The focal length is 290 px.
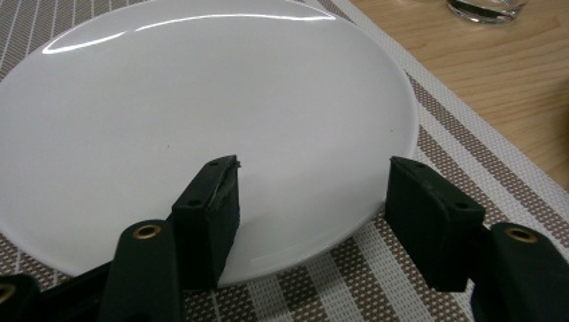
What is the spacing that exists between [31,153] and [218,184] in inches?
4.05

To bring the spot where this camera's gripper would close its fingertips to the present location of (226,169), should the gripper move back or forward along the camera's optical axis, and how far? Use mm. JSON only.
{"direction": "back", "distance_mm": 26}

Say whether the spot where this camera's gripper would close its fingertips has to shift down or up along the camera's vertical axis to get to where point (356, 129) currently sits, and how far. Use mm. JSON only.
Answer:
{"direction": "up", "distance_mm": 24}

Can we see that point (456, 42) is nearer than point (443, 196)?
No

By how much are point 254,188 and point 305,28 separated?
12.5 centimetres

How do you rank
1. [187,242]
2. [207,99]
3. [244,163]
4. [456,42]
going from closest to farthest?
[187,242]
[244,163]
[207,99]
[456,42]

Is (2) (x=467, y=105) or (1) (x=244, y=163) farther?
(2) (x=467, y=105)

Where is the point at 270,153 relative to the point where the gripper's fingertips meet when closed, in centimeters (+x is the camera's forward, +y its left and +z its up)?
(2.4, 1.7, 1.1)

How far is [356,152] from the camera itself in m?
0.136

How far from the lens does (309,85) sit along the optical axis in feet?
0.556

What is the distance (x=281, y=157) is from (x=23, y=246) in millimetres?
97

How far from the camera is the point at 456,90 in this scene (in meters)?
0.179

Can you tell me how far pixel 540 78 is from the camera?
19.0 centimetres

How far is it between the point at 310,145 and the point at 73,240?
0.101 meters

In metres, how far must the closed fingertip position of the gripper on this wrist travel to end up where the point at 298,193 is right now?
0.012

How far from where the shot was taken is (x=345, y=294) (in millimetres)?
105

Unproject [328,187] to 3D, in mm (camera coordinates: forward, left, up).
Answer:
(124, -18, -11)

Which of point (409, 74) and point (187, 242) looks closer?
point (187, 242)

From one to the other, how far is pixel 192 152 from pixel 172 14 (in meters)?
0.116

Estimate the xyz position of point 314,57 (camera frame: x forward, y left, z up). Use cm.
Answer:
(18.4, -1.9, 6.6)

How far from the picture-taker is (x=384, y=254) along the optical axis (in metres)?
0.114

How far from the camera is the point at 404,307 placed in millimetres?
103

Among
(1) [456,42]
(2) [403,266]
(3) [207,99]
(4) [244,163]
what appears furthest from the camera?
(1) [456,42]

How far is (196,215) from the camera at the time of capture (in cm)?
6.7

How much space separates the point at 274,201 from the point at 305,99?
0.219 ft

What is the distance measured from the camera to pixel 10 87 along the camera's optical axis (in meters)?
0.139

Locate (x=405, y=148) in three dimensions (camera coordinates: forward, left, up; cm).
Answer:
(12.5, -5.2, 0.6)
